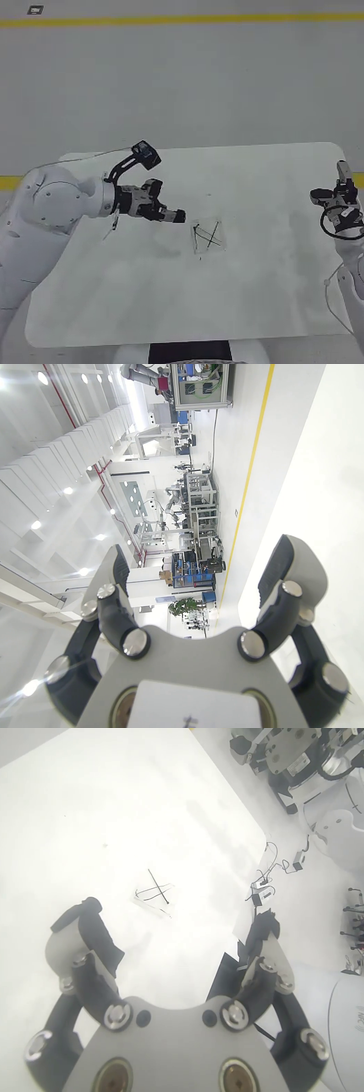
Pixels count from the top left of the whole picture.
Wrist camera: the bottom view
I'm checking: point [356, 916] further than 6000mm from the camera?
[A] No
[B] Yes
A
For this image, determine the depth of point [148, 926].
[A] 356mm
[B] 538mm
A
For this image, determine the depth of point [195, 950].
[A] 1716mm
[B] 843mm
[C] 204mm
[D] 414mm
D
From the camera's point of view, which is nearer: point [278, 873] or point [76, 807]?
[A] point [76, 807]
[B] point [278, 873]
A
